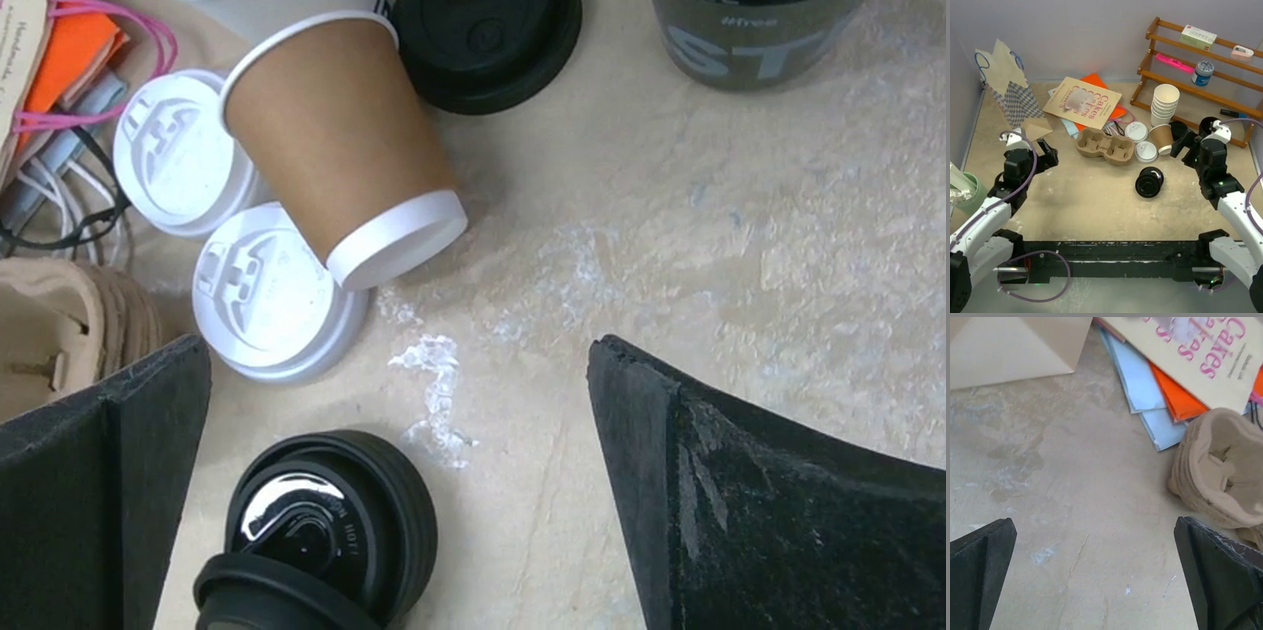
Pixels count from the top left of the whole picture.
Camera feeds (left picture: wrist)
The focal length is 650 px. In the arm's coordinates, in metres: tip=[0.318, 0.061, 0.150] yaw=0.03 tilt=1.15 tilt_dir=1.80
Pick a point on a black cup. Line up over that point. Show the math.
Black cup: at (748, 35)
Spot straight below the gripper: (535, 381)
Gap right in the picture ≈ 0.088 m
Gap up in the picture ≈ 0.103 m
Picture right, in the arm's axes = (cos(yaw), sin(yaw)) = (cos(0.03), sin(0.03)) = (1.000, 0.030)
Picture up, in the arm's axes = (-sin(yaw), cos(yaw)) = (-0.030, 1.000)
Move = gap right × picture right + gap up × picture up = 0.088 × (1.000, 0.030) + 0.103 × (-0.030, 1.000) = (0.085, 0.106) m
Target = tip + move = (0.318, 0.061) + (0.085, 0.106) = (0.403, 0.167) m
Distance to move = √(0.085² + 0.106²) = 0.136 m
Lined up to begin with (within 0.02 m)? 0.136 ≥ 0.02, so no
